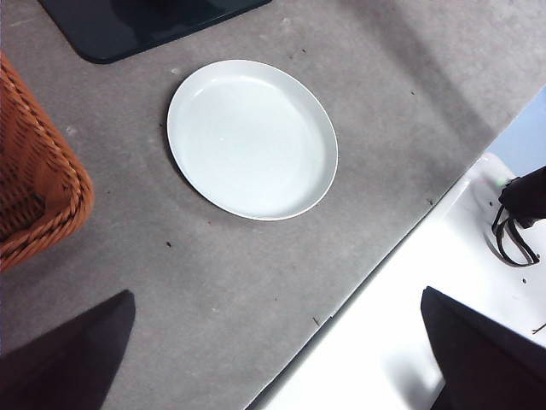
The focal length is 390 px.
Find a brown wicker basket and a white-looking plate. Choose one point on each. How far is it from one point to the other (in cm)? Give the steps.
Brown wicker basket: at (46, 188), depth ≈ 30.8 cm
White-looking plate: at (252, 141), depth ≈ 42.3 cm
Gap in the image plane ≈ 16.5 cm
Depth gap = 42.3 - 30.8 = 11.5 cm
Distance = sqrt(gap in the image plane^2 + depth gap^2) = sqrt(16.5^2 + 11.5^2) = 20.1 cm
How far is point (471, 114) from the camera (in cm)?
58.0
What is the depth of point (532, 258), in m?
0.53
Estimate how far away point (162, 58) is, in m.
0.42
